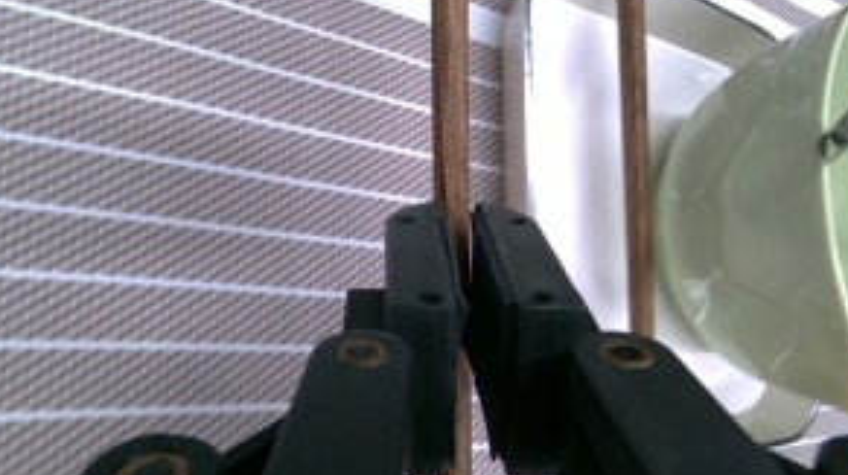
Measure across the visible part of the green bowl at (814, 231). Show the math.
Physical size ≈ 9.8 cm
Opposite edges: (827, 18), (827, 400)
Apparent size = 400 - 18 = 382 px
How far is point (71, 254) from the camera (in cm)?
11.9
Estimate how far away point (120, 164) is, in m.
0.126
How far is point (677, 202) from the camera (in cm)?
18.6
